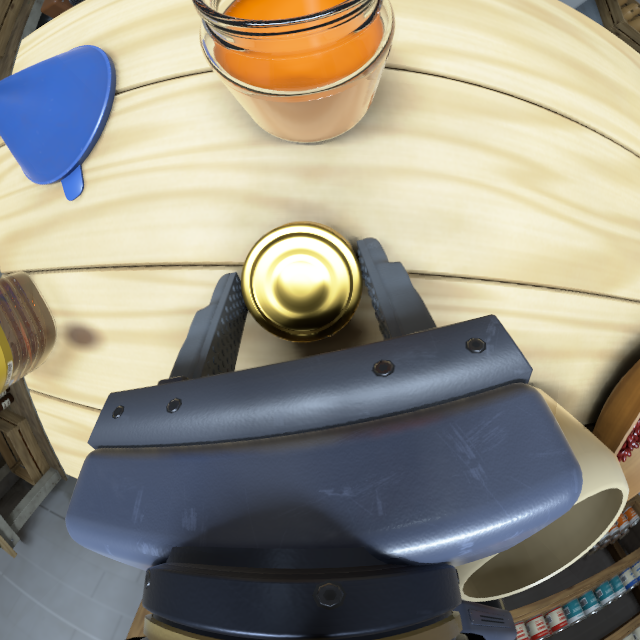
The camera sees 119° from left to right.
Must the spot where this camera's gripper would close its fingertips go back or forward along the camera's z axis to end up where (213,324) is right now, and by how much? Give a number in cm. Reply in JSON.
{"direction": "back", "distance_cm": 3.7}

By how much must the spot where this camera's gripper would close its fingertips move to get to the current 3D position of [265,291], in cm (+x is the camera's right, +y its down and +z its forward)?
(-1.6, 1.0, -0.6)

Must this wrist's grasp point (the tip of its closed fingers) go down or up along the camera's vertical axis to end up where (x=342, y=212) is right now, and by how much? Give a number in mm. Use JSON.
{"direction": "up", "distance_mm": 35}

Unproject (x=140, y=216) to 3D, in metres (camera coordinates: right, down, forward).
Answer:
(-0.114, -0.065, 0.165)

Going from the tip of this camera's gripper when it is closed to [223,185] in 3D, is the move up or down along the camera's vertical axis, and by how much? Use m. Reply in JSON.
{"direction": "up", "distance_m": 0.053}

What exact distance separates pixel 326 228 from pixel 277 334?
57mm

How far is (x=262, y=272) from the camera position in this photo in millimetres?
145

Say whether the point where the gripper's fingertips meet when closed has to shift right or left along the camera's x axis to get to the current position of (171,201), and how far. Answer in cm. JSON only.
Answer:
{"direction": "left", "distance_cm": 8.0}

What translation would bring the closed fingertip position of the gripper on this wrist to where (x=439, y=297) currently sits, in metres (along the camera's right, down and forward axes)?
(0.082, 0.011, 0.021)

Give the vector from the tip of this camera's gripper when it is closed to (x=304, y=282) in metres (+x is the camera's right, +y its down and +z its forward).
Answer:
(0.003, 0.006, -0.009)

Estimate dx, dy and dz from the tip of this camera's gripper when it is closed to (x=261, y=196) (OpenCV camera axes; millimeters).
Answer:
(-23, -45, 7)

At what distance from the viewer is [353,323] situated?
0.597 feet

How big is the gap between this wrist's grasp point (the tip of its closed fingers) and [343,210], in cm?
4.3

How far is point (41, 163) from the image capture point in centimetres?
13.0

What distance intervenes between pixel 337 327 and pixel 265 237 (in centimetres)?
5.5

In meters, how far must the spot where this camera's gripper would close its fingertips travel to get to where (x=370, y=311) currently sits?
0.051

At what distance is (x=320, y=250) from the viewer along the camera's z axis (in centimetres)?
14.1

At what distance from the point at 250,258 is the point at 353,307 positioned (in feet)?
0.179

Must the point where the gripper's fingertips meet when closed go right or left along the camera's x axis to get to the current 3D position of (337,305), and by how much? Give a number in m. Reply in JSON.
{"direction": "right", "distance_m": 0.018}

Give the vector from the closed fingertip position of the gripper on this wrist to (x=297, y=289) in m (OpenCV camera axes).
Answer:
(-0.001, 0.010, -0.008)
